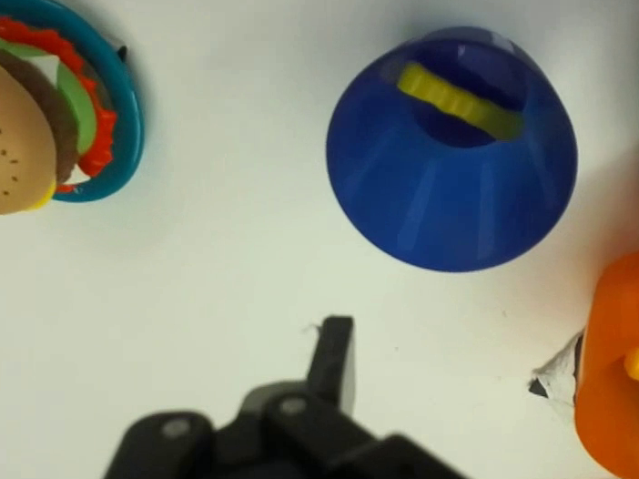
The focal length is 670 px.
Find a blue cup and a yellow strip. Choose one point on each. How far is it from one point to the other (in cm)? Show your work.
Blue cup: at (450, 135), depth ≈ 27.6 cm
Yellow strip: at (498, 121), depth ≈ 25.6 cm
Gap across the image ≈ 1.7 cm
Depth gap = 27.6 − 25.6 = 2.0 cm
Total distance = √(gap across the image² + depth gap²) = √(1.7² + 2.0²) = 2.6 cm
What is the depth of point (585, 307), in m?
0.32
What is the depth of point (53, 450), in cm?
44.6
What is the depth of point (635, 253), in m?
0.29
